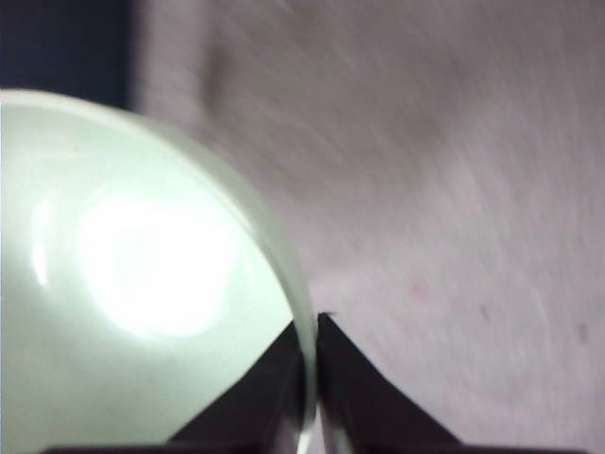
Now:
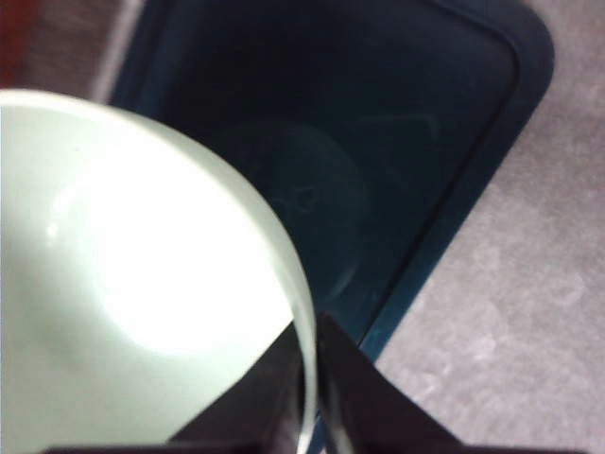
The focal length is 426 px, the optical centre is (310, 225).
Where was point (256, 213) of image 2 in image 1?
moved
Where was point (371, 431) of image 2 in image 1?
on the gripper
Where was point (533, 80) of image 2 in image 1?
out of view
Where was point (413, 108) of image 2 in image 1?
out of view
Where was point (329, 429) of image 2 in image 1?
on the gripper
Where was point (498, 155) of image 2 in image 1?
out of view
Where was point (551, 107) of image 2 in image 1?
out of view
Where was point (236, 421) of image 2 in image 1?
on the gripper
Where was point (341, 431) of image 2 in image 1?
on the gripper
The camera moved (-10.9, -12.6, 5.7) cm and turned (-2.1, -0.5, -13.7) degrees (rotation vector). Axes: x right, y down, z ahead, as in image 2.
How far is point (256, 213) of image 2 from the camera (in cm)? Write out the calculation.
Match in image 1: it moved, so can't triangulate
Estimated depth ≈ 9.9 cm
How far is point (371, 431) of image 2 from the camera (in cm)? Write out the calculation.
Match in image 1: it moves with the camera, so can't triangulate
Estimated depth ≈ 6.9 cm
